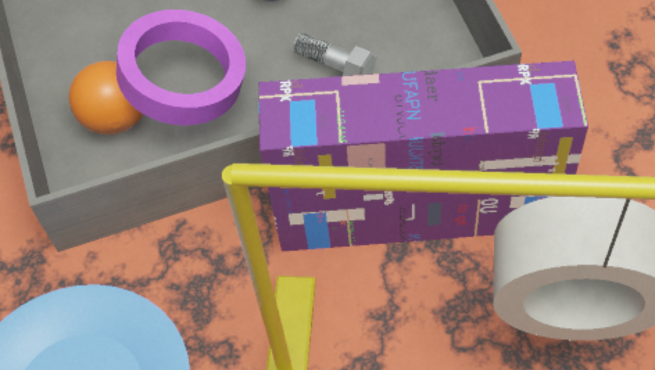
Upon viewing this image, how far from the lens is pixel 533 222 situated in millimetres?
645

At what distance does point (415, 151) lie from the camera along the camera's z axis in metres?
0.744

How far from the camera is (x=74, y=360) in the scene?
2.701 ft

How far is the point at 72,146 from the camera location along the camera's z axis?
0.925 metres

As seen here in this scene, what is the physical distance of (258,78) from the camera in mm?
950

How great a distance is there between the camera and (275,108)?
0.749 meters

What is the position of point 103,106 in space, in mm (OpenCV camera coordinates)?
(-180, -64, 880)

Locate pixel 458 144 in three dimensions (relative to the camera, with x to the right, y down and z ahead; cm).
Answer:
(9.1, -2.8, 73.9)

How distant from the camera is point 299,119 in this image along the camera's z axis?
29.25 inches

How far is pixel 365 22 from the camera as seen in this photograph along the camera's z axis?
97.5cm

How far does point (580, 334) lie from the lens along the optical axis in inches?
27.63
